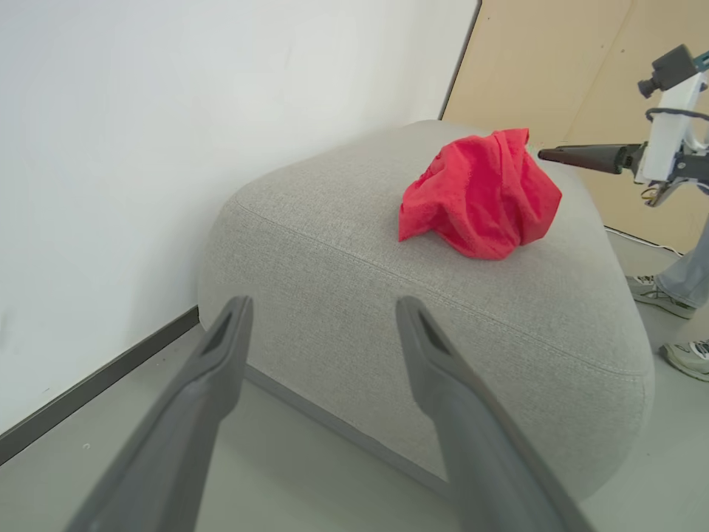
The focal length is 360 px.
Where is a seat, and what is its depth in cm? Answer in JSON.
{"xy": [376, 295], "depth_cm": 38.3}
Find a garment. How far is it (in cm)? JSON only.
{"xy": [480, 195], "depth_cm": 36.3}
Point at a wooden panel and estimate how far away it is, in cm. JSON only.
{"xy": [560, 59], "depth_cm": 157.0}
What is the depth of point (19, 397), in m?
0.428
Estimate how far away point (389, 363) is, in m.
0.393
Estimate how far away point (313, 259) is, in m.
0.401
